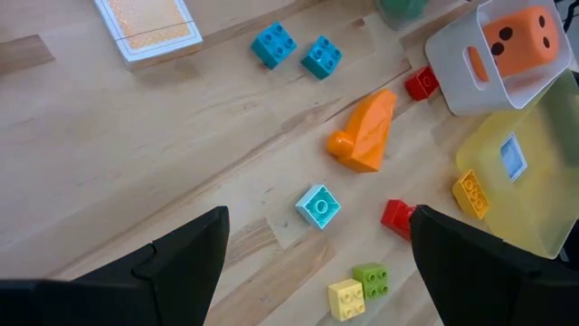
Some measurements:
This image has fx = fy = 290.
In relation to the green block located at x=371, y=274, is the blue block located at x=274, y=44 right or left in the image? Left.
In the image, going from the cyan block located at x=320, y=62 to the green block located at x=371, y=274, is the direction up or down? Down.
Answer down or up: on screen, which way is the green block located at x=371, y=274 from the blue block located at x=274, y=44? Down.
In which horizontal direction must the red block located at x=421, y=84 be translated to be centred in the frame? Left.
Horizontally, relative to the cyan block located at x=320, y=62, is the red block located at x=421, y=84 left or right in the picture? Right.
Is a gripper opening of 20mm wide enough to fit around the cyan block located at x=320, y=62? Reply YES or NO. NO.
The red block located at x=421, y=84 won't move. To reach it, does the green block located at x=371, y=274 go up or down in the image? Up.
